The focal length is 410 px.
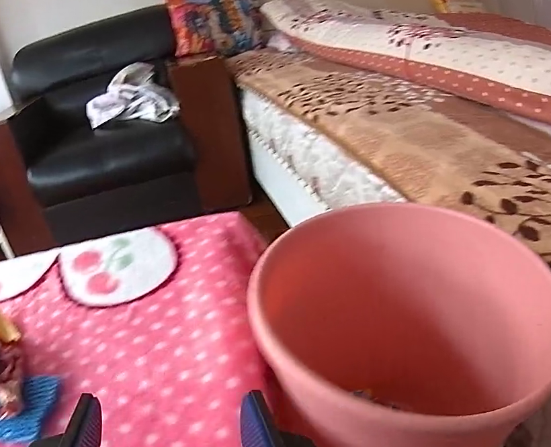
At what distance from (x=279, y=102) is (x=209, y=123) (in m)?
0.453

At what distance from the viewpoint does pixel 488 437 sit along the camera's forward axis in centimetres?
17.3

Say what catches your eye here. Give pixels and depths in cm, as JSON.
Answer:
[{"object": "pink bin", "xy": [412, 328], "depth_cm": 38.3}, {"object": "bed", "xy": [480, 140], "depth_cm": 52.9}]

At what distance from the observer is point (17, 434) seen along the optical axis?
19.6cm

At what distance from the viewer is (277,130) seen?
104.3 cm

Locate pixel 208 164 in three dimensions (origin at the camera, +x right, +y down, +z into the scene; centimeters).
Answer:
(-21.9, -20.3, 138.3)

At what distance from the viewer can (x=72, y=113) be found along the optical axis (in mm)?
1525

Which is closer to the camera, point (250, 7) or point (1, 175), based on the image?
point (1, 175)

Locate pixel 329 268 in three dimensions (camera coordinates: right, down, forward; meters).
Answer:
(0.046, 0.037, 0.349)

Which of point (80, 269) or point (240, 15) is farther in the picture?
point (240, 15)

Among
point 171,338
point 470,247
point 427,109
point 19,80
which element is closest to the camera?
point 171,338

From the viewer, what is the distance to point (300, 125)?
0.864 meters

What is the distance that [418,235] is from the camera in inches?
14.00

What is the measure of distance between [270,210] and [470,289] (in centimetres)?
112.9

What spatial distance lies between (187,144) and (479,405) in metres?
1.178

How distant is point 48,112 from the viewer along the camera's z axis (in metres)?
1.501

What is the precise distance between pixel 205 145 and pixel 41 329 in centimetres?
111.3

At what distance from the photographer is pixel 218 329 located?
0.897ft
